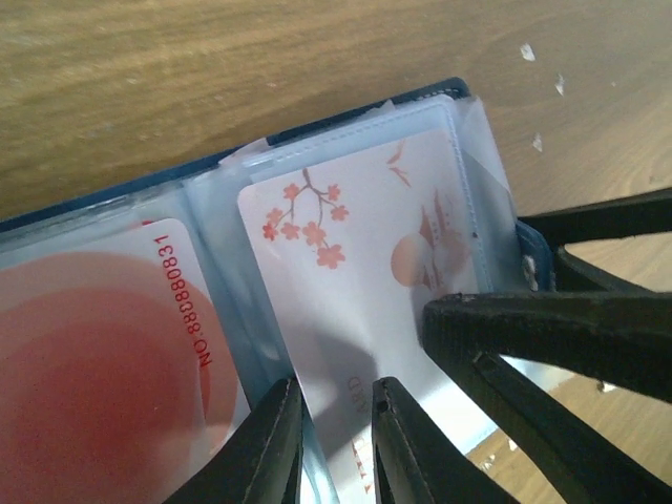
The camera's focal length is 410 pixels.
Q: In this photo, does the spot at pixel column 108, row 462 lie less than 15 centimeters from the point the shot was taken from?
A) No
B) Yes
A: B
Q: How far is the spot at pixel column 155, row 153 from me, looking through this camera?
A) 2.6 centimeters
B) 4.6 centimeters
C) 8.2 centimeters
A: C
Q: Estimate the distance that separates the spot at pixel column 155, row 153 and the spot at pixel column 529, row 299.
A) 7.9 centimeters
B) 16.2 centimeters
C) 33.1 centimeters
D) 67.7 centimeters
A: A
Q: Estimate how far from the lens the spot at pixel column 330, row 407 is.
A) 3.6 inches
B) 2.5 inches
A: A
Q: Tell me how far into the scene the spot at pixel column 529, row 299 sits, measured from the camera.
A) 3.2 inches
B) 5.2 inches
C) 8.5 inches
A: A
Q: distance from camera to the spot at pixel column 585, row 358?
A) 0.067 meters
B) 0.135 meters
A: A
